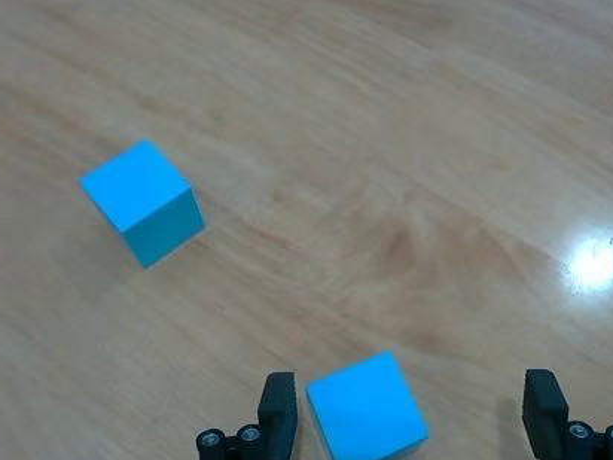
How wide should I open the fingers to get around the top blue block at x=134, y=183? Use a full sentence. From the image, the width of the top blue block at x=134, y=183 is estimated at 0.031 metres.
